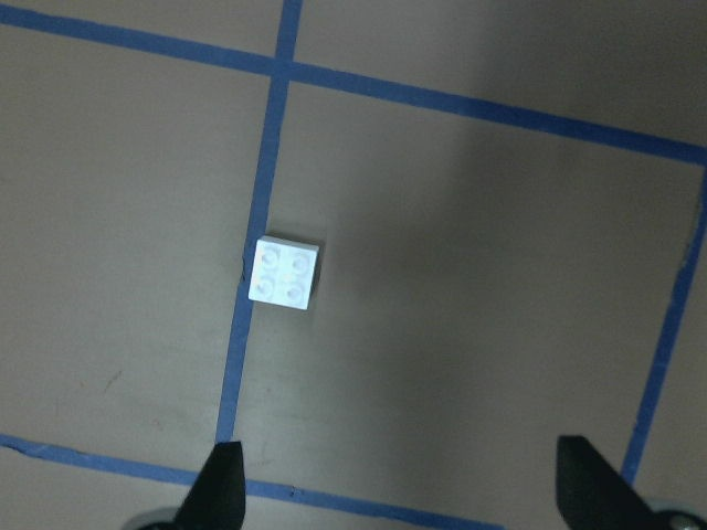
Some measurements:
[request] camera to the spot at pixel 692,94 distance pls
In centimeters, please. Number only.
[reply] 27.1
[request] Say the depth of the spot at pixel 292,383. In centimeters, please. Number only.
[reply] 29.7
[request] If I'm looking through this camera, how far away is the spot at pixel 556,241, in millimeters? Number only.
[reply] 282
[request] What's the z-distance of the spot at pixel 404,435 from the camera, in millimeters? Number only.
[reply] 302
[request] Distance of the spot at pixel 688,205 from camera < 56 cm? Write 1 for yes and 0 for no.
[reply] 1
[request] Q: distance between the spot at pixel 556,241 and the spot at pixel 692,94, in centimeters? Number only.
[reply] 10.4
